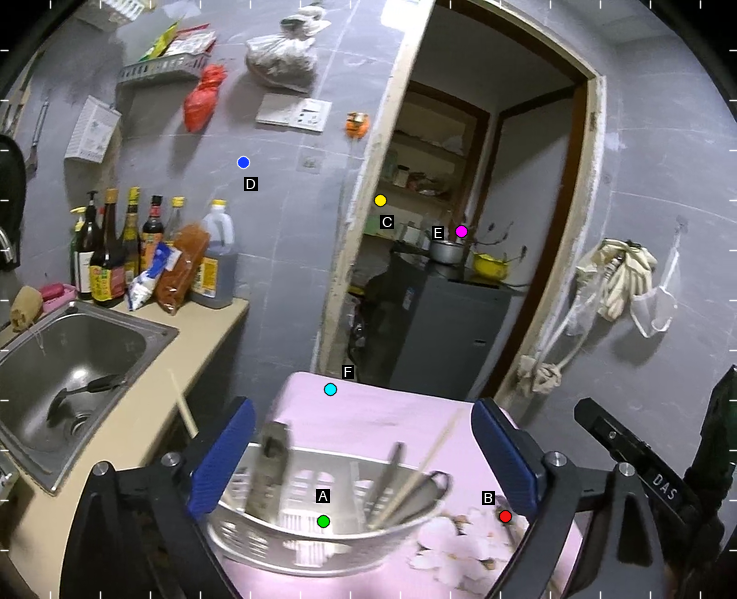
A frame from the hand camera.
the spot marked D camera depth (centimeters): 57.0
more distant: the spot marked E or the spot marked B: spot marked E
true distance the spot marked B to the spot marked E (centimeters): 190.3
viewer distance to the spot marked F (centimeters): 47.8
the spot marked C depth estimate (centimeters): 189.4
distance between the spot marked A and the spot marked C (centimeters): 197.6
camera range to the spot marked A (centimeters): 24.0
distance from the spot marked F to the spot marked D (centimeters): 56.4
